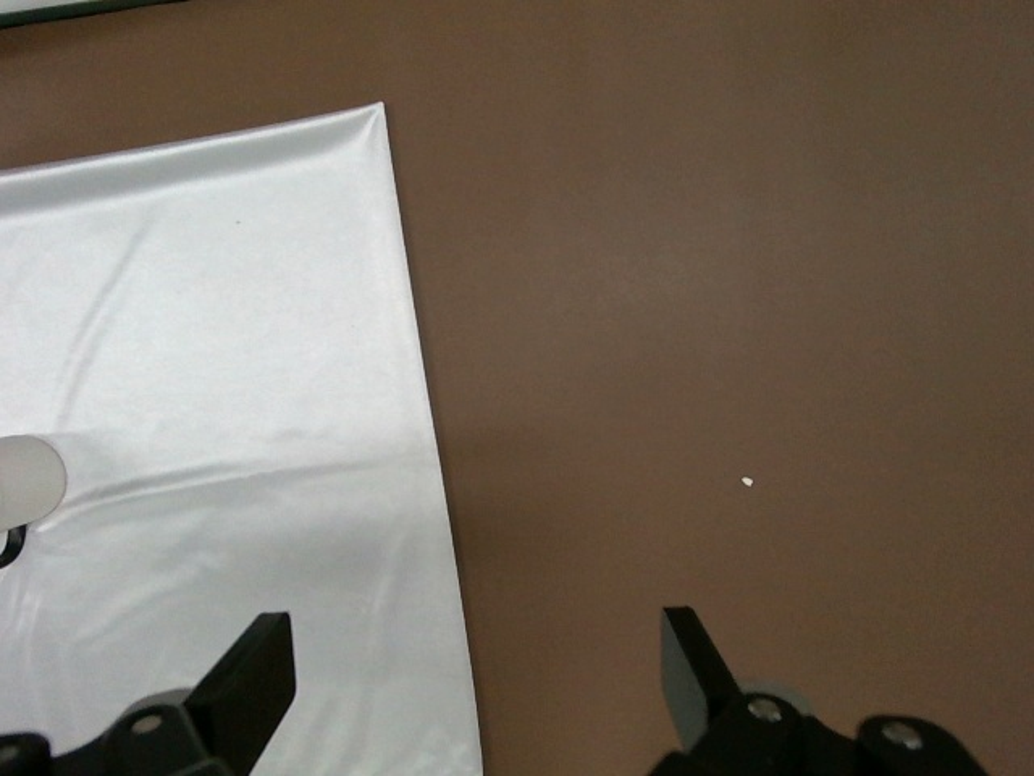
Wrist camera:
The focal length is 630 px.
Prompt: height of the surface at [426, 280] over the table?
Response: 0 mm

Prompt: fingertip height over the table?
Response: 447 mm

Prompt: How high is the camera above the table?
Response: 606 mm

